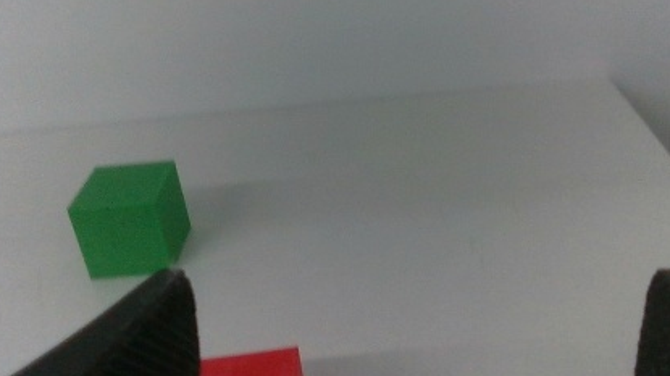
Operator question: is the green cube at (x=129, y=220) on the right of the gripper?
No.
